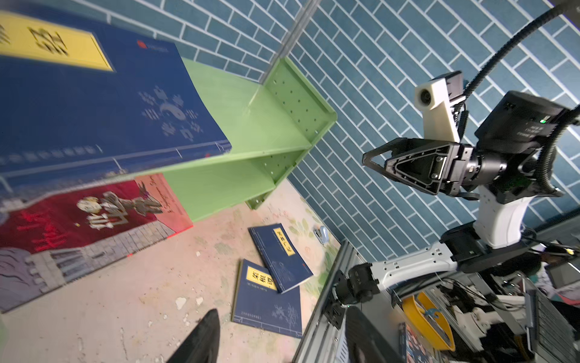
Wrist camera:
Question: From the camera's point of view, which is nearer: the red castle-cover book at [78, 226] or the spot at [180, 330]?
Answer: the red castle-cover book at [78, 226]

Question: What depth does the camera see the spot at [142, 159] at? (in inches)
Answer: 6.5 inches

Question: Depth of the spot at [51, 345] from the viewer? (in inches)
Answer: 10.4 inches

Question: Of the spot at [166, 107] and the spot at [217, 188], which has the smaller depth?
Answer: the spot at [166, 107]

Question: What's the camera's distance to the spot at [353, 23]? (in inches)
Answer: 27.5 inches

